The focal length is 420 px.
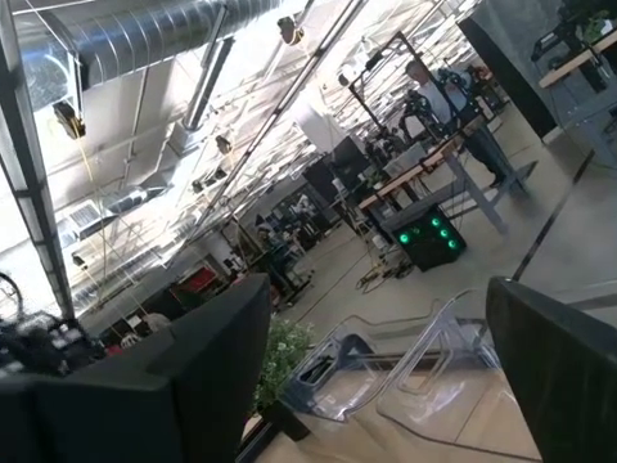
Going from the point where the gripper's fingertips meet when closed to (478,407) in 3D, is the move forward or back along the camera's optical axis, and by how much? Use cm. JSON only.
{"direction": "forward", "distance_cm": 31.9}

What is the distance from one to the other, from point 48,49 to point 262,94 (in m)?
2.523

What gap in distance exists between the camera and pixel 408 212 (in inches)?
137.40

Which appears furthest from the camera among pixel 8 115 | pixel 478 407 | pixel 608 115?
pixel 608 115

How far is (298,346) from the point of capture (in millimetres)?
640

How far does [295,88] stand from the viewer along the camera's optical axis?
177.14 inches

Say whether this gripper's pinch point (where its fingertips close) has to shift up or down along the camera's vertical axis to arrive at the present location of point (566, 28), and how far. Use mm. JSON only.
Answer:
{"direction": "up", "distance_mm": 1358}

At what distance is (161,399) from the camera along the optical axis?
0.055 m

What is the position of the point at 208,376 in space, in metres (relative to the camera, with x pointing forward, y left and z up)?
(0.069, 0.016, -0.023)

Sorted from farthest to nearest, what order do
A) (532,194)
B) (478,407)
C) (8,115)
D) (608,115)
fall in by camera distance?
1. (532,194)
2. (608,115)
3. (8,115)
4. (478,407)

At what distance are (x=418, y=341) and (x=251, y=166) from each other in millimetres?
4484

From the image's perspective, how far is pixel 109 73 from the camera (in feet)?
8.440

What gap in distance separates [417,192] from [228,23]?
2.001 m

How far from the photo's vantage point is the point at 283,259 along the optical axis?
4869 millimetres

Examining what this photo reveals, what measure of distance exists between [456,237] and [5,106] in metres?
2.968

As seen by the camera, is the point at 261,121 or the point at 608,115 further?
the point at 261,121

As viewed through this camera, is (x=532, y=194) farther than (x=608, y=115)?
Yes

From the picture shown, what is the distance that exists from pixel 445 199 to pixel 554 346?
3441 mm

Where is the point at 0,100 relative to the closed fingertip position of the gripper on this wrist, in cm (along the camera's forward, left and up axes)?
(170.1, 127.3, 55.2)

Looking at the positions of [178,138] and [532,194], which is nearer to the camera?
[532,194]

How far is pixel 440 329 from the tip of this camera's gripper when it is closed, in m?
0.349

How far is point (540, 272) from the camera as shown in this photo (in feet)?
7.756

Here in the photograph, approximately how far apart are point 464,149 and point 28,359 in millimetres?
3541

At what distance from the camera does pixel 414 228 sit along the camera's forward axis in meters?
3.480

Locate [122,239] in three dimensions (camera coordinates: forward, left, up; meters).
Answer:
(4.621, 1.962, -0.088)

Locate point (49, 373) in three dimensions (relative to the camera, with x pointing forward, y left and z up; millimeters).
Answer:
(516, 302, -167)

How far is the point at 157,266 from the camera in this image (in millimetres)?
4681
